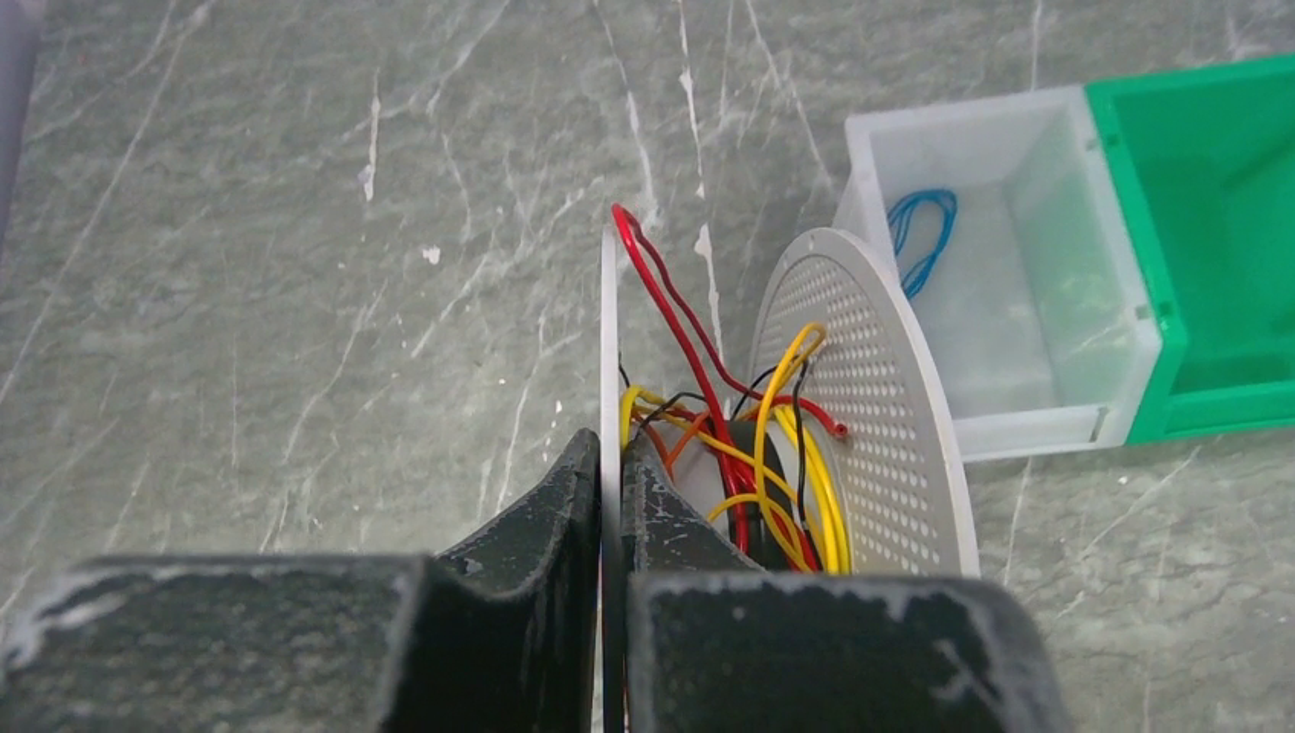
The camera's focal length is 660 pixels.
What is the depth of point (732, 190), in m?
0.42
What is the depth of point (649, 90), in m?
0.45
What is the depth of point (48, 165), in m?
0.49
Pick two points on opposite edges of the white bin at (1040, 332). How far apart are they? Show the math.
Physical size ≈ 18.6 cm
Edges: (942, 106), (1051, 452)
Size in pixels = √((1051 - 942)² + (452 - 106)²) = 363 px
